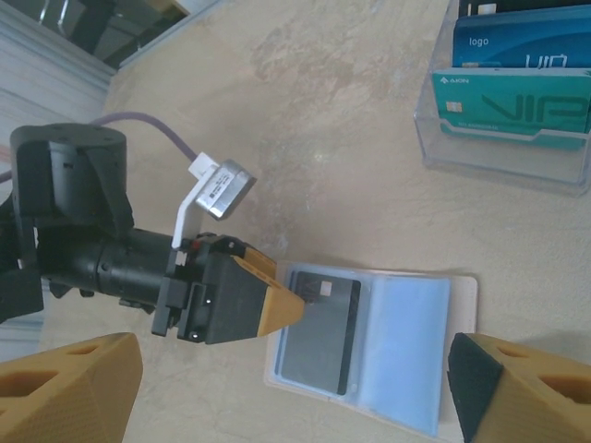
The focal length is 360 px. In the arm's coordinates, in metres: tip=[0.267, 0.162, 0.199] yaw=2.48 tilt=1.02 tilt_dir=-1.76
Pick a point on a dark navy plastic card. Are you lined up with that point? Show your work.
Dark navy plastic card: pixel (319, 332)
Where the gripper would land, going straight down: (470, 361)
Error right in the picture ≈ -0.110 m
Error up in the picture ≈ 0.024 m
Picture right, in the arm's axes = (cos(yaw), sin(yaw)) = (cos(2.48), sin(2.48)) = (-0.789, 0.614)
Picture up, in the arm's axes = (-sin(yaw), cos(yaw)) = (-0.614, -0.789)
Move = error right × picture right + error up × picture up = -0.110 × (-0.789, 0.614) + 0.024 × (-0.614, -0.789) = (0.072, -0.086) m
Target = tip + move = (0.267, 0.162) + (0.072, -0.086) = (0.339, 0.076) m
Distance to move = √(0.072² + (-0.086)²) = 0.112 m
Lined up (within 0.02 m)? 0.112 ≥ 0.02, so no
